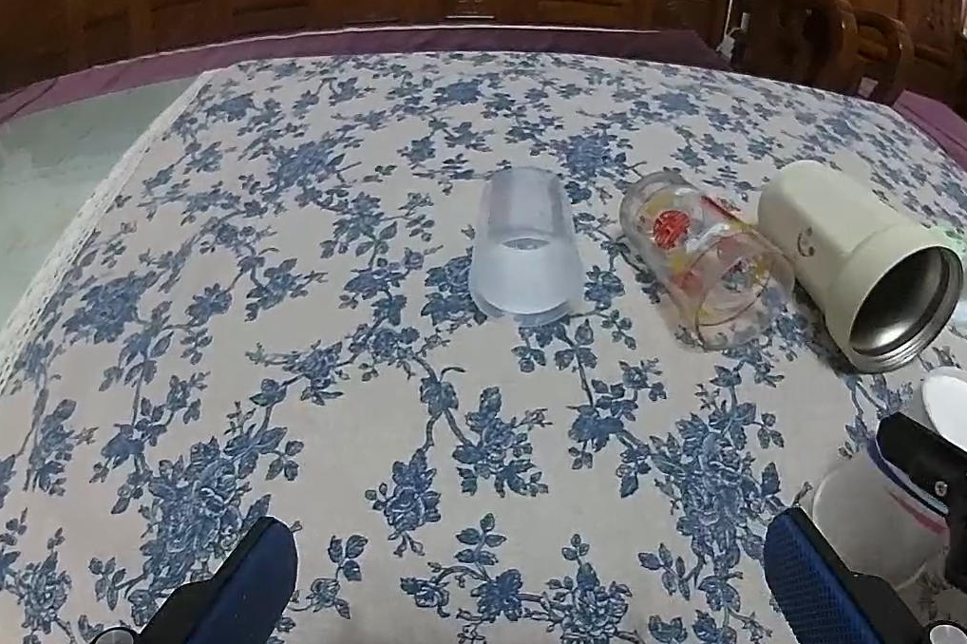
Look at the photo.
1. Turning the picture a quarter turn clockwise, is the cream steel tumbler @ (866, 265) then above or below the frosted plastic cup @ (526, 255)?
Below.
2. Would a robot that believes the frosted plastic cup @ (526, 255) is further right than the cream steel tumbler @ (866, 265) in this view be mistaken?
Yes.
